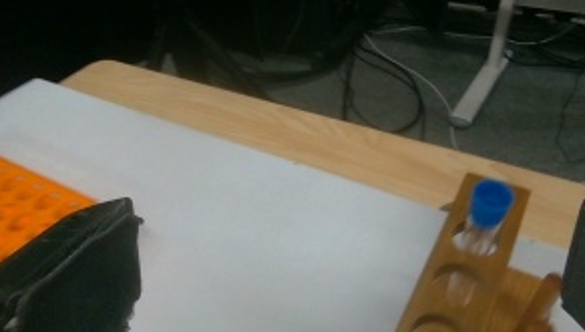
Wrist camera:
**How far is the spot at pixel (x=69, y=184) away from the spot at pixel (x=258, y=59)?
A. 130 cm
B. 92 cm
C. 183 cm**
A

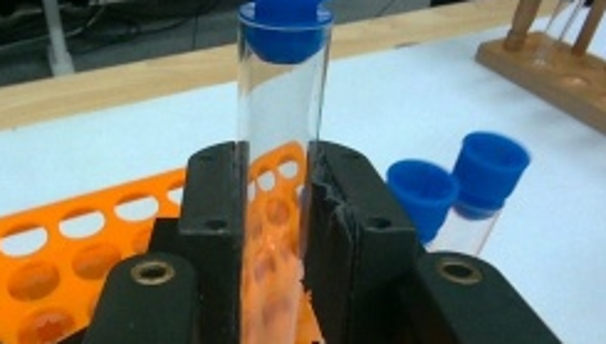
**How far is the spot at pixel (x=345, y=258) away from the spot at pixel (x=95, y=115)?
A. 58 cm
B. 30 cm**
B

